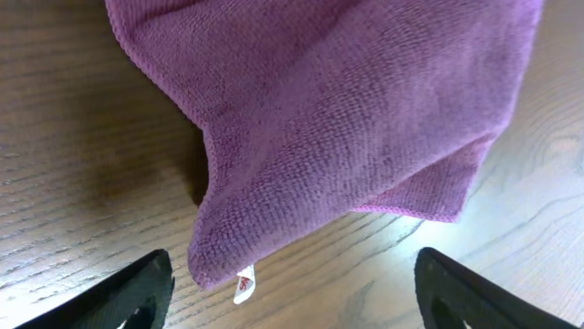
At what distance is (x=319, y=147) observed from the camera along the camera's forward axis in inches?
3.54

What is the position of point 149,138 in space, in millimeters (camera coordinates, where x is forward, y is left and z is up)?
(127, 60, 11)

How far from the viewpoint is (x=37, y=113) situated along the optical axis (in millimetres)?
107

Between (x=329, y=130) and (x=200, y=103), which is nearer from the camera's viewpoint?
(x=329, y=130)

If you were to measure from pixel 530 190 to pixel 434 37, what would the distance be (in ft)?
1.023

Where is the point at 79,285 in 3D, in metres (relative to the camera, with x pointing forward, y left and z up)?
(0.117, 0.084, -0.049)

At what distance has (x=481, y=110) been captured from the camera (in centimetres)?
10.7

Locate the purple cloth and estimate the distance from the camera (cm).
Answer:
(347, 109), 9.0 cm

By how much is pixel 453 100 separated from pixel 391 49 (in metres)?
0.030

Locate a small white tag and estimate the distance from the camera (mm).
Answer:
(243, 285), 153 mm

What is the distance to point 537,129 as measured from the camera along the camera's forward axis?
0.310m

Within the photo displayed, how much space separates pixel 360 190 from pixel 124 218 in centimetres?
9.7

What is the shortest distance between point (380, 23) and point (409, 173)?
5.2 centimetres

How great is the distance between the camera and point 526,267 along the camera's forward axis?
318 mm

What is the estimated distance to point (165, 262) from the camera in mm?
93

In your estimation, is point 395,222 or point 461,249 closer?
point 395,222

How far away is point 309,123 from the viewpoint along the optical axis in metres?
0.092

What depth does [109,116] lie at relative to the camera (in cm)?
11.9

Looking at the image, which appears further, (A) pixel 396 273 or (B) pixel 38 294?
(A) pixel 396 273
